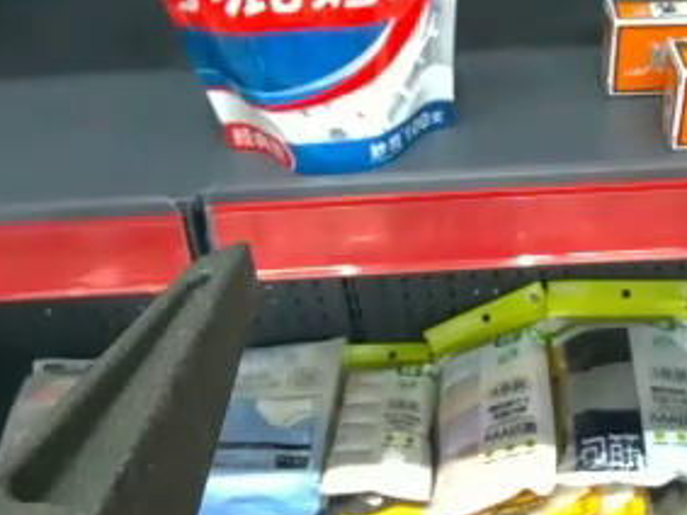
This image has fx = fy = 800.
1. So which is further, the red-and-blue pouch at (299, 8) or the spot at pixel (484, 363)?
the spot at pixel (484, 363)
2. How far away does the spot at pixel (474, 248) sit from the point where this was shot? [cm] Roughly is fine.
40 cm
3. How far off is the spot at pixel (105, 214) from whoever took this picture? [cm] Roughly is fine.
42 cm
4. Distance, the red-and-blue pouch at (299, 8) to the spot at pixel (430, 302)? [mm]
524 mm
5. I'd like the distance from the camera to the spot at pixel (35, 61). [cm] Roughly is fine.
57 cm
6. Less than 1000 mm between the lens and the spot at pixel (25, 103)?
yes
